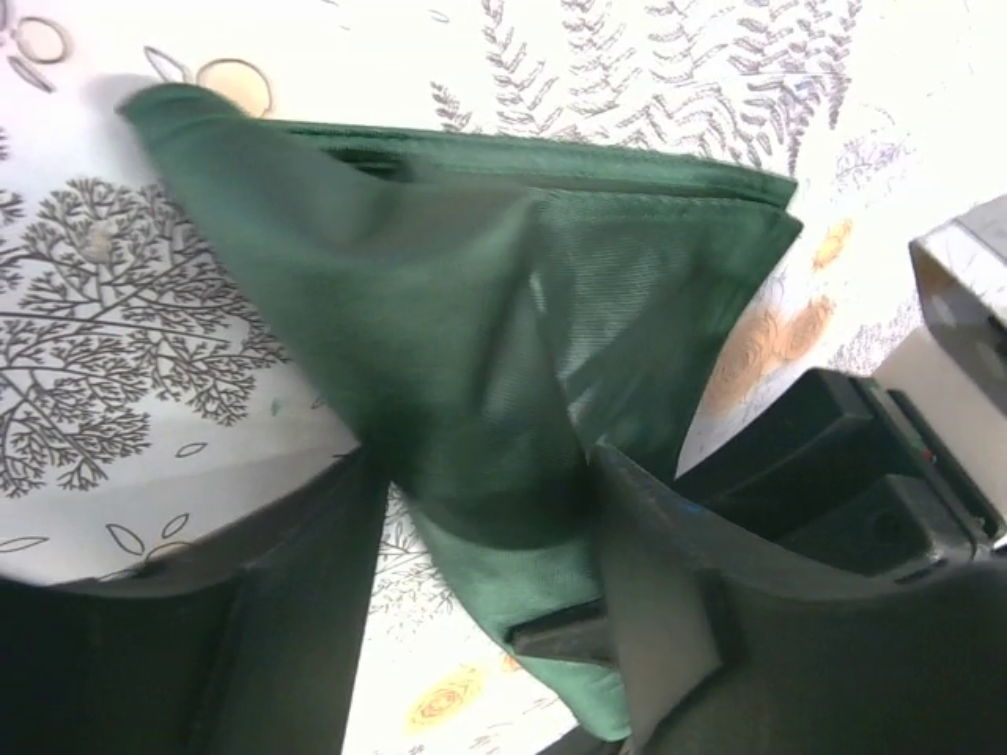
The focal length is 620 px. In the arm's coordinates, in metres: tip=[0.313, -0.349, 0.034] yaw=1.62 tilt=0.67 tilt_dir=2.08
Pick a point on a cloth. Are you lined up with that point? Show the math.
Cloth: pixel (501, 305)
Where the gripper would land if lowered straight down: (485, 457)
Gap right in the image: about 0.003 m
Gap up in the image: about 0.041 m
Image right, in the arm's axes = (cos(yaw), sin(yaw)) = (cos(1.62), sin(1.62)) = (-0.049, 0.999)
Image up, in the arm's axes = (-sin(yaw), cos(yaw)) = (-0.999, -0.049)
Move = gap right * image right + gap up * image up = 0.003 * (-0.049, 0.999) + 0.041 * (-0.999, -0.049) = (-0.041, 0.001) m
New position = tip + move = (0.313, -0.349) + (-0.041, 0.001) = (0.272, -0.348) m
Length of the move = sqrt((-0.041)^2 + 0.001^2) = 0.041 m
Lined up (within 0.02 m)? 0.041 >= 0.02, so no
